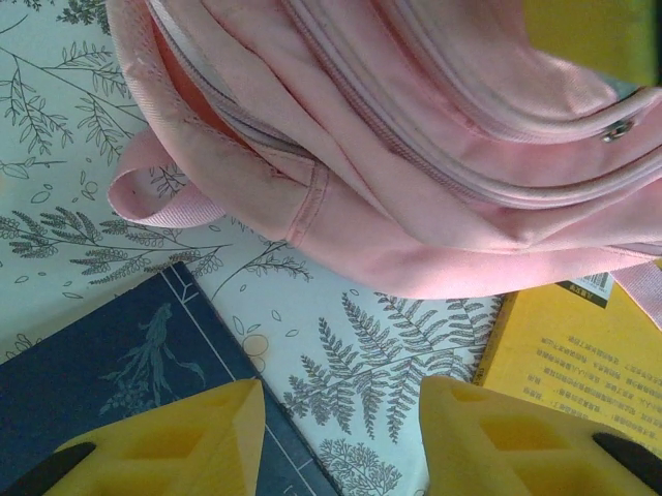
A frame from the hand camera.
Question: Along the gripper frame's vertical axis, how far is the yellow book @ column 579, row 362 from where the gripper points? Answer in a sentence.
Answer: For the arm to point straight at the yellow book @ column 579, row 362, its up/down shift in the gripper frame is 78 mm down.

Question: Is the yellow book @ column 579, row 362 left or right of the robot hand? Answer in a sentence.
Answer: The yellow book @ column 579, row 362 is positioned to the gripper's right.

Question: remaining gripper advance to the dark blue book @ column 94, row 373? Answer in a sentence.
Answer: In the gripper's forward direction, the gap from the tips to the dark blue book @ column 94, row 373 measures 64 mm.

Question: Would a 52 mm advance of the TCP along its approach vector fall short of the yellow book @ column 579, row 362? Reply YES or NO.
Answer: YES.

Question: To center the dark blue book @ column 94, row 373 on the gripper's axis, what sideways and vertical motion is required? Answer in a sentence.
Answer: The alignment correction needed for the dark blue book @ column 94, row 373 in gripper coordinates is 108 mm left and 54 mm down.

